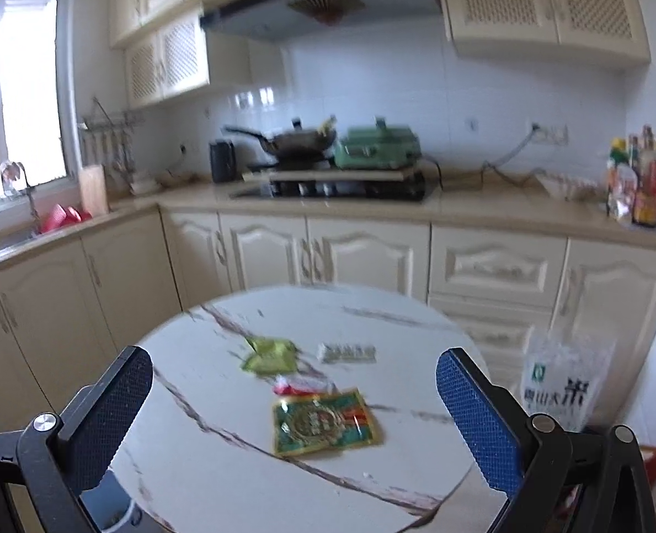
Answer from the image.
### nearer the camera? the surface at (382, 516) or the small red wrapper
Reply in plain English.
In the comparison between the surface at (382, 516) and the small red wrapper, the closer to the camera is the surface at (382, 516).

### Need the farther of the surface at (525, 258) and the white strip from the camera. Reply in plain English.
Of the surface at (525, 258) and the white strip, the one farther from the camera is the surface at (525, 258).

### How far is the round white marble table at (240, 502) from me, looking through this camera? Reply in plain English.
The distance from the camera to the round white marble table at (240, 502) is 11.2 inches.

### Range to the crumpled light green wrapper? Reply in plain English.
The picture puts the crumpled light green wrapper at a depth of 20.5 inches.

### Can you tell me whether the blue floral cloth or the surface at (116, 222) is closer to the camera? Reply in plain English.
I can't spot any blue floral cloth.

